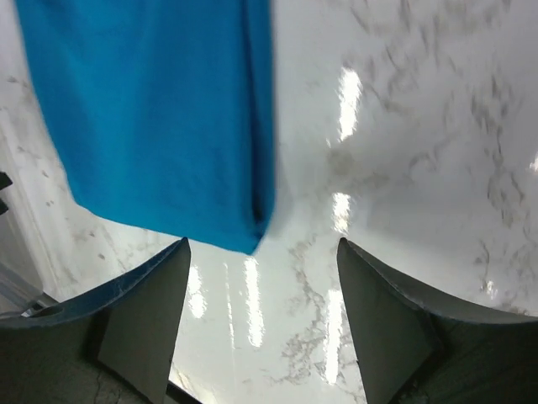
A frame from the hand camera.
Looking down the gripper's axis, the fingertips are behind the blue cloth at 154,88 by 0.083 m.
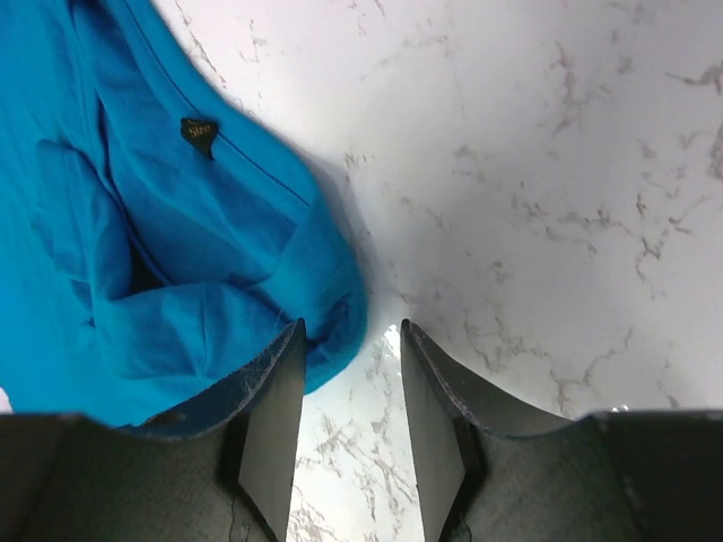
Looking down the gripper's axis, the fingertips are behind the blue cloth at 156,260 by 0.069 m.
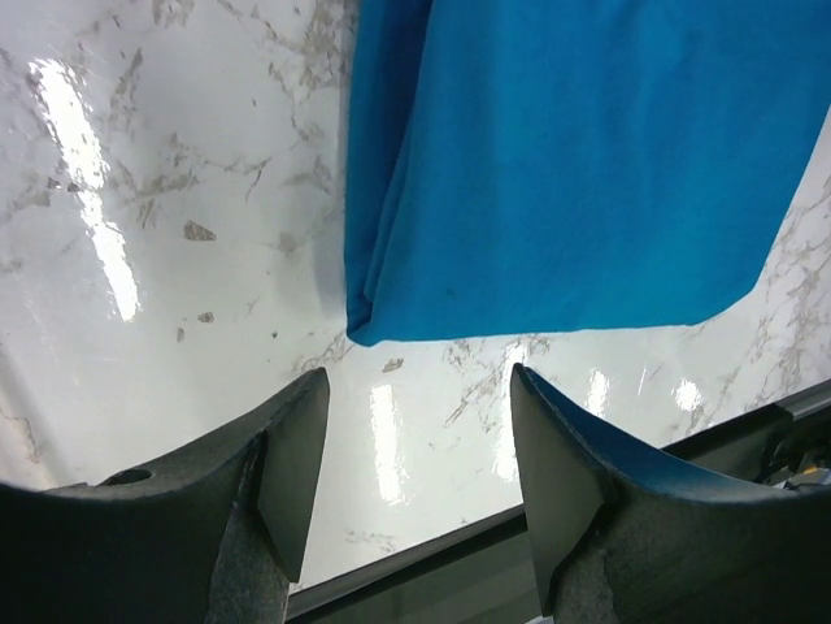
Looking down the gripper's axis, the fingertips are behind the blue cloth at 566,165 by 0.084 m.
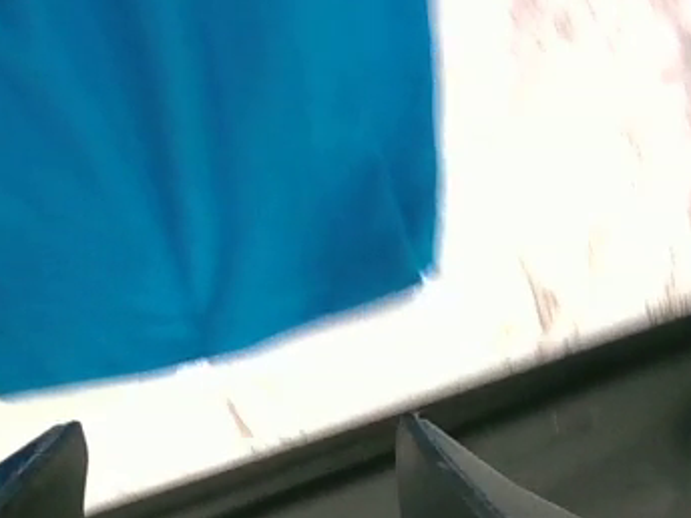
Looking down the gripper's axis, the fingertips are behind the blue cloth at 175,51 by 0.142 m.
